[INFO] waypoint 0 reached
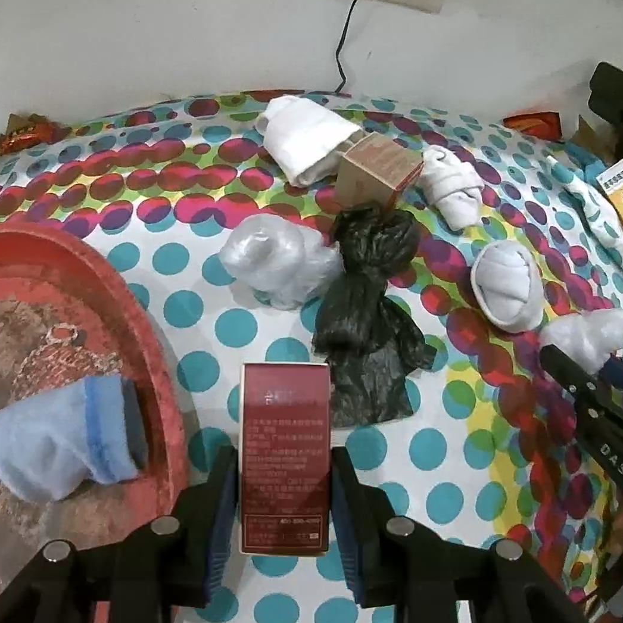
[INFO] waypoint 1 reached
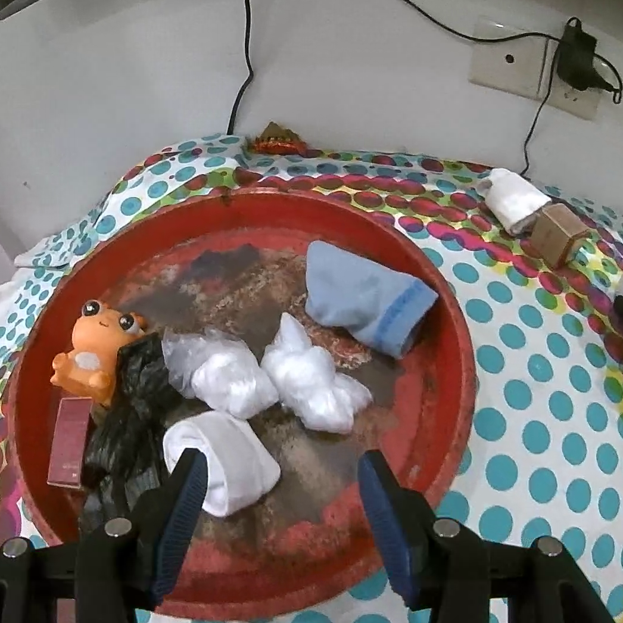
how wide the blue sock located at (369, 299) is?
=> Roughly 2.0 inches
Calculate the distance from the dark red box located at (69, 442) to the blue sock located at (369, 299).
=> Roughly 8.4 inches
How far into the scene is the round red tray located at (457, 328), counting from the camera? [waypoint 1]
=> Roughly 8.1 inches
